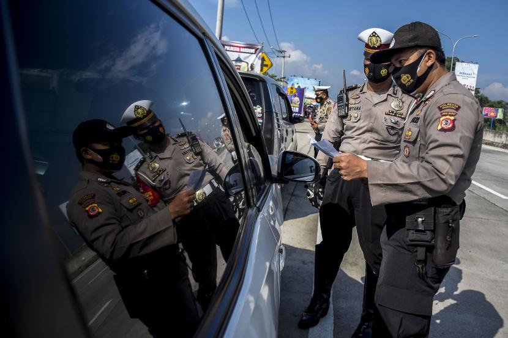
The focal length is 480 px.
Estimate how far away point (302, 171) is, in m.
2.204
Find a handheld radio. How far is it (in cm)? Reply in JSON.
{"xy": [343, 99], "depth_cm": 270.2}
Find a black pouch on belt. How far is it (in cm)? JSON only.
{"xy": [420, 232], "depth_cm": 186.2}
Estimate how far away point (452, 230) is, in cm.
185.6
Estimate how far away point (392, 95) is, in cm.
256.6
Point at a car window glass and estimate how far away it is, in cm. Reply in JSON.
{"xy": [255, 96], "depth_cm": 429.4}
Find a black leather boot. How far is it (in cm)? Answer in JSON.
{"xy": [320, 287], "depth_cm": 260.7}
